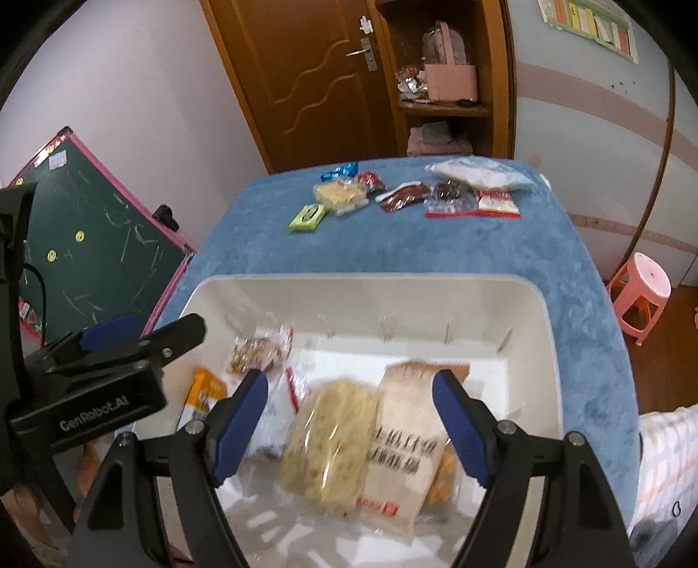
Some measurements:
distance from camera to point 166,149 - 80.7 cm
estimated 3D distance, point 501,109 to point 318,133 - 107.7 cm
point 313,207 z distance from camera - 41.3 cm
point 501,109 camera range - 51.4 cm
dist point 166,149 to point 313,207 - 96.2 cm
farther object (point 392,167 | point 504,373) - point 392,167
